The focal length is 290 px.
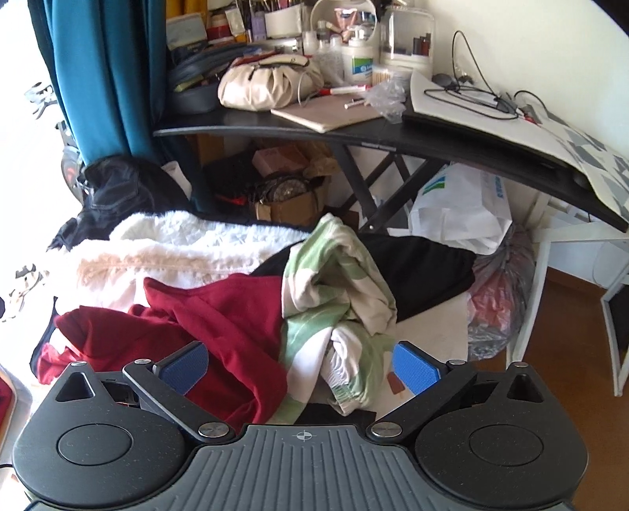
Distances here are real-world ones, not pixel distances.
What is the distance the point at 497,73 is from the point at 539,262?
685mm

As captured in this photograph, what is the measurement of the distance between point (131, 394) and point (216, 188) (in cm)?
94.4

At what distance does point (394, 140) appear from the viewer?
471 mm

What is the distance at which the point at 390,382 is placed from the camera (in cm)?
41.7

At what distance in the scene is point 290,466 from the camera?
48 millimetres

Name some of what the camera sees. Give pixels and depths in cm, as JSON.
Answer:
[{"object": "bunched green-and-white garment", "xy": [334, 295], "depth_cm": 40.0}, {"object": "red garment", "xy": [219, 326], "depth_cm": 36.8}, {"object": "cream bag", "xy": [267, 85], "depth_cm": 52.9}, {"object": "black garment", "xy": [424, 267], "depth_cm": 54.0}, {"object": "cardboard box", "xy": [290, 204], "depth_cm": 95.6}, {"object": "black desk", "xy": [354, 136], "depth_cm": 48.7}]

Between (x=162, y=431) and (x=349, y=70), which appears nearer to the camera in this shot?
(x=162, y=431)

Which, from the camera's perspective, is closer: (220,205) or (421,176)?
(421,176)

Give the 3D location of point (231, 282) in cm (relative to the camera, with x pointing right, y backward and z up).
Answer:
(-10.9, -47.0, -1.6)

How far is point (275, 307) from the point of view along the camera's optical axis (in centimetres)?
44.3

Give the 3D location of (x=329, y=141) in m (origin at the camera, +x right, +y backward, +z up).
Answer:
(0.054, -0.510, 0.241)

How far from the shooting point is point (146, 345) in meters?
0.31

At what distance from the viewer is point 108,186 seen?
2.009 feet

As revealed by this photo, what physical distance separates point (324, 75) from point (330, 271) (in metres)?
0.59

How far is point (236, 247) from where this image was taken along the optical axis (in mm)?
564

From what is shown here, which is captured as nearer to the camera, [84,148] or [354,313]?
[354,313]

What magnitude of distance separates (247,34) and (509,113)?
781mm

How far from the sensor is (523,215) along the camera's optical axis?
0.96m
